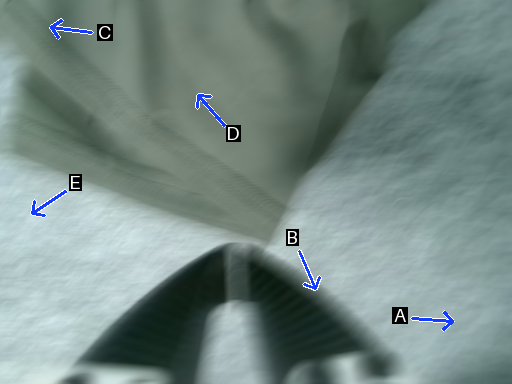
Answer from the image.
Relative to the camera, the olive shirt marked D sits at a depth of 17.0 centimetres.
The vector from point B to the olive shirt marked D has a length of 11.3 centimetres.
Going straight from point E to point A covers 22.5 centimetres.
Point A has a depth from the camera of 18.6 centimetres.
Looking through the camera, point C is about 16.5 centimetres away.
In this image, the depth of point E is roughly 19.8 centimetres.
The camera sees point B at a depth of 19.2 centimetres.
